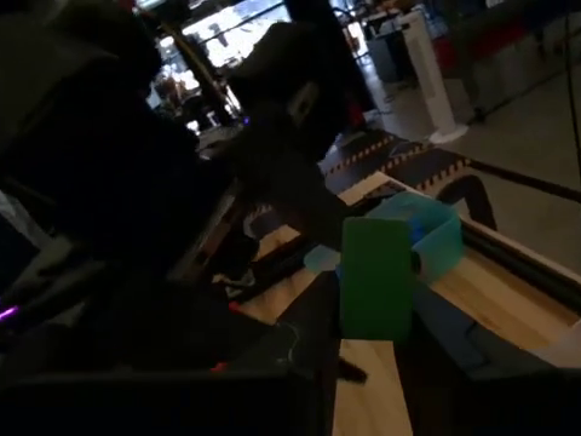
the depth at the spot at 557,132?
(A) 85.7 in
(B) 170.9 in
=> A
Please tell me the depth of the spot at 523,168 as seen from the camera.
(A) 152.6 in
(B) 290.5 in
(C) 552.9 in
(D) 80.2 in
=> D
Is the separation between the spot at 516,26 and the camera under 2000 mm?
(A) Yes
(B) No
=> B
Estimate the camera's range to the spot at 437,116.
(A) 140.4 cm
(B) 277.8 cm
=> B
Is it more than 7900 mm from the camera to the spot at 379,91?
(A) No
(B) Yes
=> A
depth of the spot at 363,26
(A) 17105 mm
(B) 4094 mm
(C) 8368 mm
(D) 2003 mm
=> B
